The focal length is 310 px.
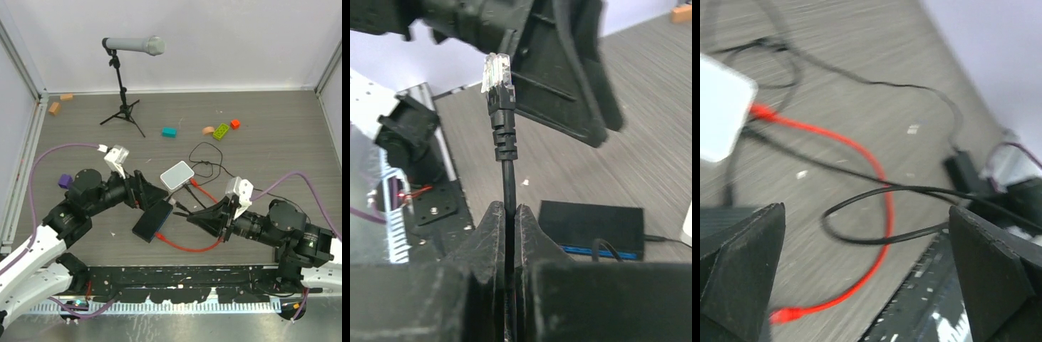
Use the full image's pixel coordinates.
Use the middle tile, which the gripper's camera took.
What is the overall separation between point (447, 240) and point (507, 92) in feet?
1.210

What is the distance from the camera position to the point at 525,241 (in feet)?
0.314

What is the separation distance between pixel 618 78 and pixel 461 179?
14.91 inches

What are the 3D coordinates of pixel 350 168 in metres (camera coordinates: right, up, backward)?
(-0.334, 0.006, -0.597)

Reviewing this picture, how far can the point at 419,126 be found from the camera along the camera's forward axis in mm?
436

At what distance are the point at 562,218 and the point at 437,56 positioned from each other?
1.691 ft

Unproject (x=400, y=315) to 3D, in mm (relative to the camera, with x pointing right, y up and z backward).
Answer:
(-12, -15, -31)

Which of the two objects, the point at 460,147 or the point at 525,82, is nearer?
the point at 525,82

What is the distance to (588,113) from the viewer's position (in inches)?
8.26

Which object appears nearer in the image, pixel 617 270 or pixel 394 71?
pixel 617 270

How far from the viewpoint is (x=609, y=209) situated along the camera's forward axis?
413 mm

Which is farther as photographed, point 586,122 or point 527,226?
point 586,122

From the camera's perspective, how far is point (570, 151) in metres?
0.529

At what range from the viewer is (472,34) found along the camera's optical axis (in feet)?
0.841

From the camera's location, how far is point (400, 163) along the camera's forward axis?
0.453m

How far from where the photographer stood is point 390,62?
69.1 centimetres

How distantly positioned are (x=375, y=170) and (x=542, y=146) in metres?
0.319

